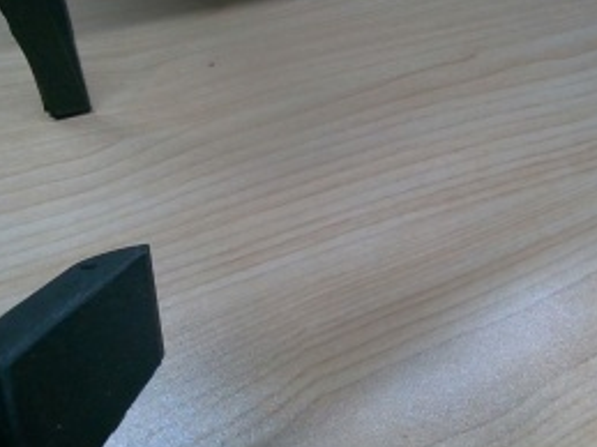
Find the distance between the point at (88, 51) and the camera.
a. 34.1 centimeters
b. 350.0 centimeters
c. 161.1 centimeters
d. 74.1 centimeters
a.
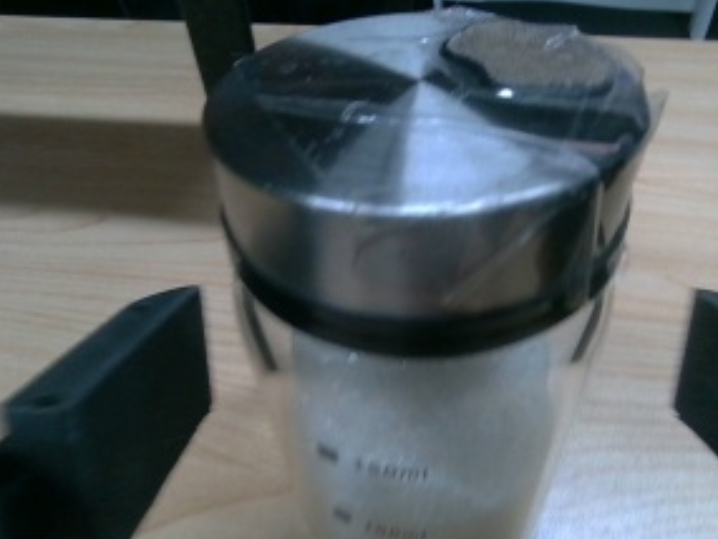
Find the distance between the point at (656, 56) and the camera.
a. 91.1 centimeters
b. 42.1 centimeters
b.
